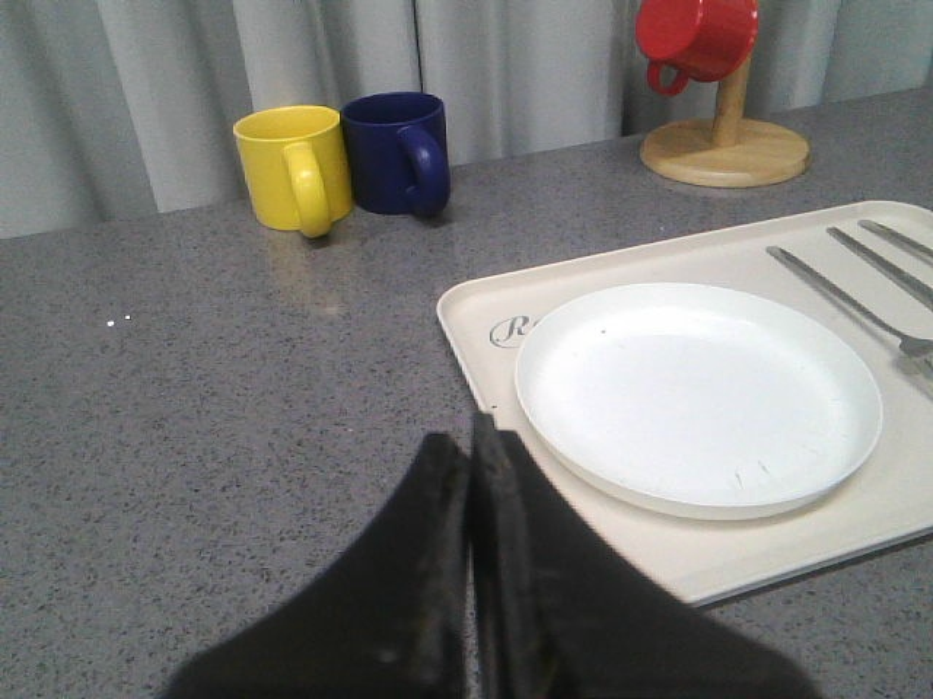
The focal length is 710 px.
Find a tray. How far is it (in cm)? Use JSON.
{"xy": [707, 561], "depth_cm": 31.1}
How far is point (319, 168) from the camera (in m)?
0.560
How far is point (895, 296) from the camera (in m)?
0.463
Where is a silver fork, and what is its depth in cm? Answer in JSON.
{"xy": [908, 345], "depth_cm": 41.1}
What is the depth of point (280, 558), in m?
0.327
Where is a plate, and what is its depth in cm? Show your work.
Pixel: (701, 401)
Opposite edges: (517, 384), (881, 418)
Apparent size = √((881 − 517)² + (418 − 384)²) = 366 px
Actual size ≈ 18.3 cm
Distance = focal length × actual size / apparent size = 710 × 18.3 / 366 = 35.5 cm
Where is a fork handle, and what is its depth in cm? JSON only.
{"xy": [779, 254], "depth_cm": 51.3}
